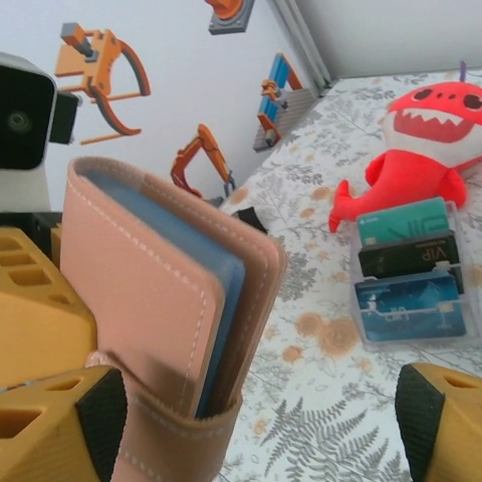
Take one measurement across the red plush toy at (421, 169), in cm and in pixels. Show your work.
Actual size ≈ 10.1 cm
Endpoints: (388, 148), (465, 198)
Apparent size = √((465 - 388)² + (198 - 148)²) = 92 px
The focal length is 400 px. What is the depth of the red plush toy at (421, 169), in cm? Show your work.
Depth = focal length · actual size / apparent size = 400 · 10.1 / 92 = 43.9 cm
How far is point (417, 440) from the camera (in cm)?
8.4
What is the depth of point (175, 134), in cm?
72.5
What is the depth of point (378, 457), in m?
0.324
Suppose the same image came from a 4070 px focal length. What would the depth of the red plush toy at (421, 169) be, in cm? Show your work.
Depth = focal length · actual size / apparent size = 4070 · 10.1 / 92 = 446.8 cm
